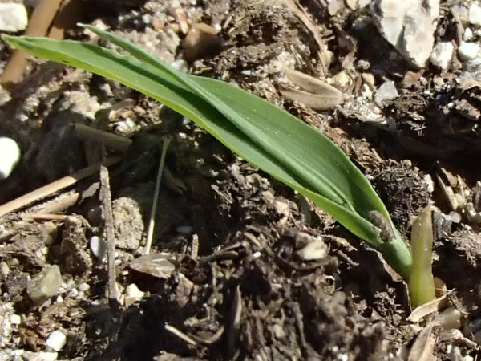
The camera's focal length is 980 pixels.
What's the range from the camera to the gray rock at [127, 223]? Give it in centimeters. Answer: 20.0 centimeters or so.
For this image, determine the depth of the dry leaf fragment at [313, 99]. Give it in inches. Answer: 8.3 inches from the camera.
